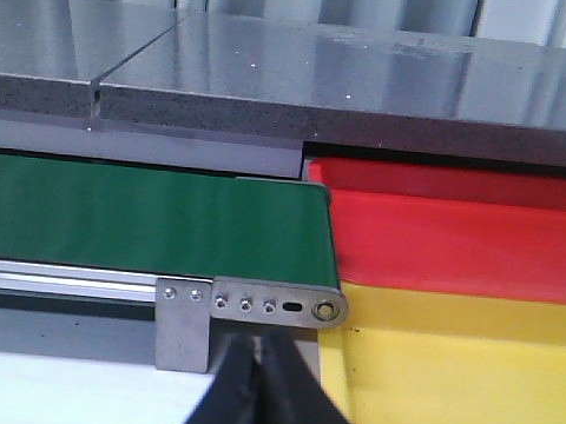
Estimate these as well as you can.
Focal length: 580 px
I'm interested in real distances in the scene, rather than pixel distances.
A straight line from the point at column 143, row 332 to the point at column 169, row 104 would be 28.1 centimetres long.
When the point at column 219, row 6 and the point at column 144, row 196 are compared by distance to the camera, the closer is the point at column 144, row 196.
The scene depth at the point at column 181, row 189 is 44.6 centimetres.
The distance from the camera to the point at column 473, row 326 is 42.1 centimetres.
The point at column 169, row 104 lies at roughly 59.7 centimetres from the camera.
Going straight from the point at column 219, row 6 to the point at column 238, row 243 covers 92.0 centimetres.
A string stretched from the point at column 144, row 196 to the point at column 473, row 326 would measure 25.6 centimetres.
